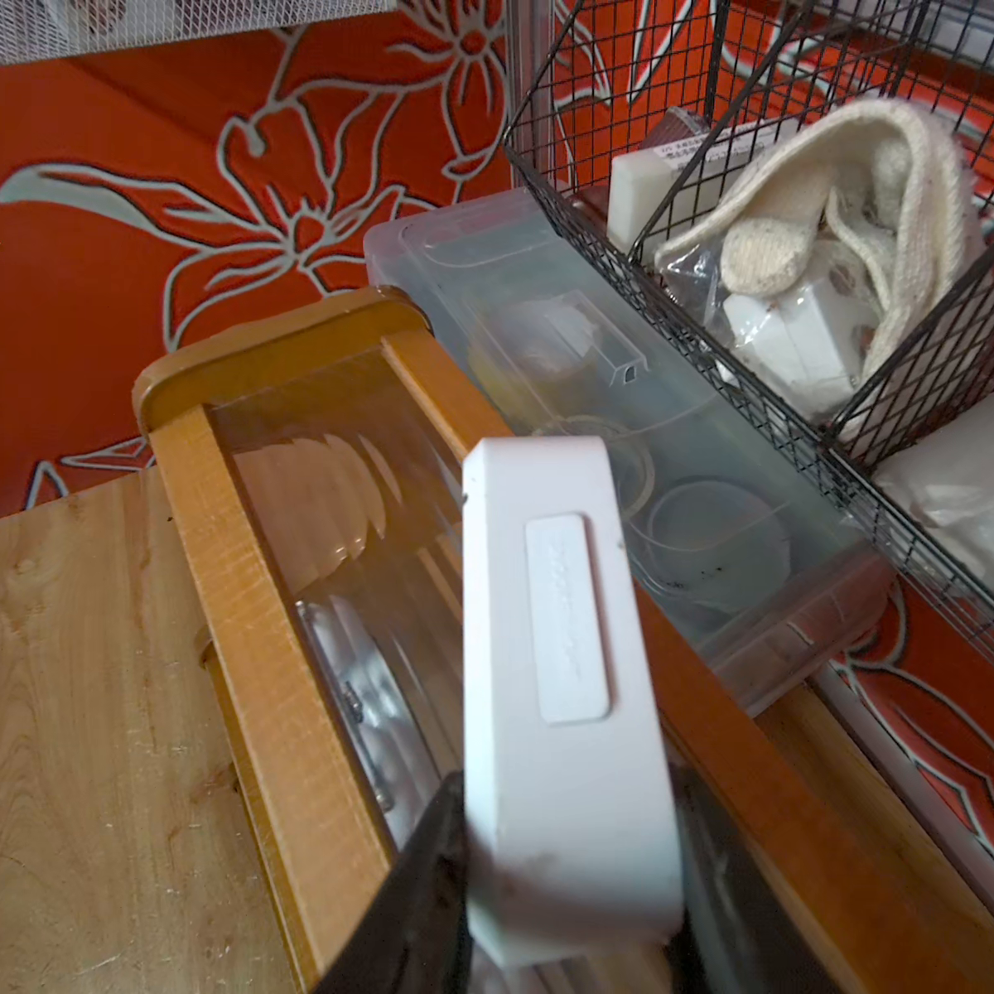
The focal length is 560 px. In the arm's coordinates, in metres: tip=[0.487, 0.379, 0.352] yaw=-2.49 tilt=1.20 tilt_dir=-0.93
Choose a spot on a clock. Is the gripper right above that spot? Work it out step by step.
Clock: pixel (561, 656)
Going straight down, the gripper lands at: (574, 802)
Offset right in the image ~ -0.003 m
Offset up in the image ~ 0.015 m
Image right, in the arm's axes = (cos(yaw), sin(yaw)) = (cos(-2.49), sin(-2.49)) = (-0.795, -0.606)
Image up, in the arm's axes = (-sin(yaw), cos(yaw)) = (0.606, -0.795)
Move = offset right * image right + offset up * image up = -0.003 * (-0.795, -0.606) + 0.015 * (0.606, -0.795) = (0.011, -0.010) m
Target = tip + move = (0.487, 0.379) + (0.011, -0.010) = (0.498, 0.369) m
Distance to move = sqrt(0.011**2 + (-0.010)**2) = 0.015 m
Lined up (within 0.02 m)? 0.015 < 0.02, so yes
